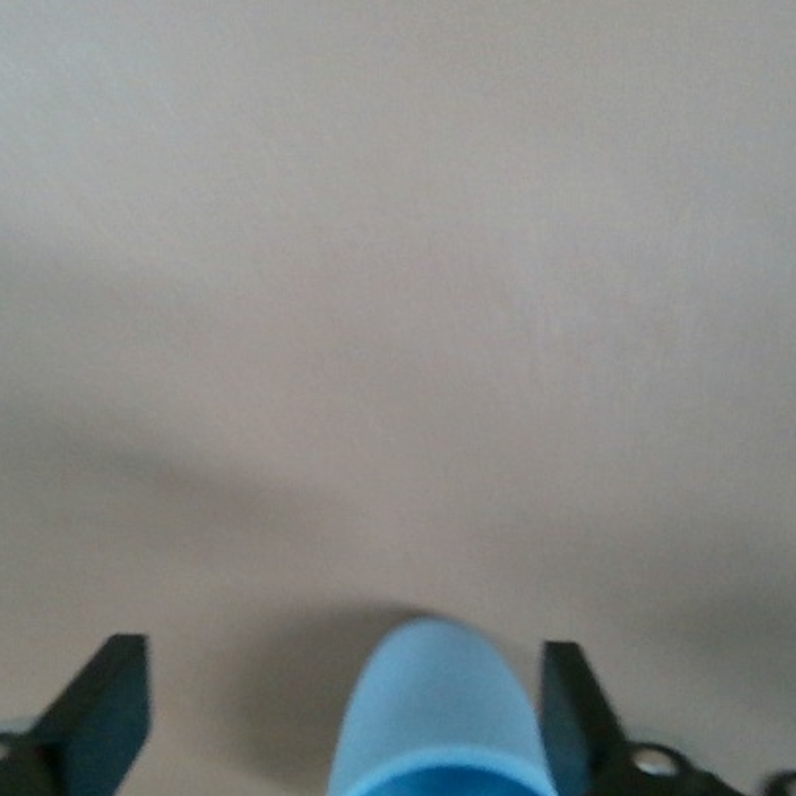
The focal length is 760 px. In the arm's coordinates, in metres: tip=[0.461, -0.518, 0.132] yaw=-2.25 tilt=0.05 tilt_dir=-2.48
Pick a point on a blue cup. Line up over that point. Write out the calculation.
Blue cup: pixel (441, 783)
Where the gripper would land: (351, 532)
Offset right in the image ≈ 0.029 m
Offset up in the image ≈ -0.078 m
Image right, in the arm's axes = (cos(yaw), sin(yaw)) = (cos(-2.25), sin(-2.25)) = (-0.628, -0.778)
Image up, in the arm's axes = (-sin(yaw), cos(yaw)) = (0.778, -0.628)
Move = offset right · image right + offset up · image up = 0.029 · (-0.628, -0.778) + (-0.078) · (0.778, -0.628) = (-0.079, 0.026) m
Target = tip + move = (0.461, -0.518) + (-0.079, 0.026) = (0.382, -0.492) m
Distance to move = √((-0.079)² + 0.026²) = 0.083 m
Lined up already (within 0.02 m)? 0.083 ≥ 0.02, so no
